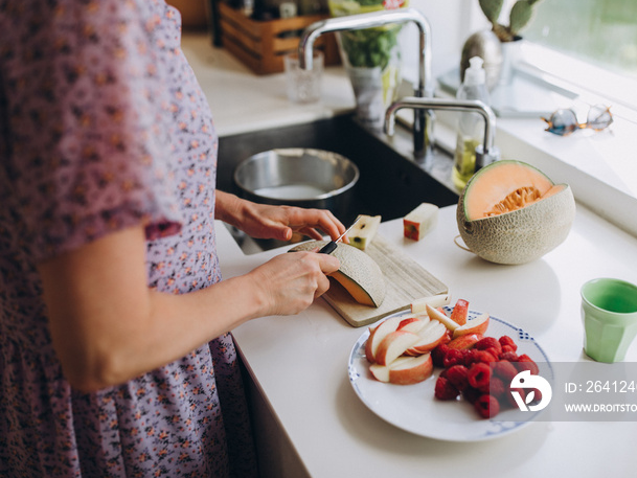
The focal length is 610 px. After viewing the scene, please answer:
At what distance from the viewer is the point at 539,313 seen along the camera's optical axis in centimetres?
98

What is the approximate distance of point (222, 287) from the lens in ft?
2.58

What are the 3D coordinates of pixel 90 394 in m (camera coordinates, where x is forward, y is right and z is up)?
(0.80, -0.30, -0.20)

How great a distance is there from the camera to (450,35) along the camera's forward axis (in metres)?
2.00

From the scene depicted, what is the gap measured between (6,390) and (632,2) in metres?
1.60

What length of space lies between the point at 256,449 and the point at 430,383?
0.45 metres

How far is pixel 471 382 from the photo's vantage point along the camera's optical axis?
30.5 inches

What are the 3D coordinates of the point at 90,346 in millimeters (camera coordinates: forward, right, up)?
(606, -225, -106)

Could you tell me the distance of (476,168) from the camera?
4.23ft

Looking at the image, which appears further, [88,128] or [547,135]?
[547,135]

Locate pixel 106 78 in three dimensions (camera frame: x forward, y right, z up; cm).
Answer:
(53, -18, 14)

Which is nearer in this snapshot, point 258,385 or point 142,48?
point 142,48

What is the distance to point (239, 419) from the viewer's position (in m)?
1.04

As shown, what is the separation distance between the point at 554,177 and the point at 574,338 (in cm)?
51

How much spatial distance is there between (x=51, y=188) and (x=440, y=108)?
904mm

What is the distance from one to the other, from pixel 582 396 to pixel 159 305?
566 millimetres

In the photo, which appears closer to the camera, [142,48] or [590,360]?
[142,48]

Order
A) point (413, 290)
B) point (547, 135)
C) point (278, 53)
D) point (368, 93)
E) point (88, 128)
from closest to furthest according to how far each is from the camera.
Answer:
point (88, 128) < point (413, 290) < point (547, 135) < point (368, 93) < point (278, 53)

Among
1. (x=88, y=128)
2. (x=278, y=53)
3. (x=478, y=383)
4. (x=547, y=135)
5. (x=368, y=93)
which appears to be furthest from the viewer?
(x=278, y=53)

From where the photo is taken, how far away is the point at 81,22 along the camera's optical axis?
54 centimetres

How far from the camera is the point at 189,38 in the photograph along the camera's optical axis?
2786mm

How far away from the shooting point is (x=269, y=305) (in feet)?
2.77

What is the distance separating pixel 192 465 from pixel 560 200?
730mm
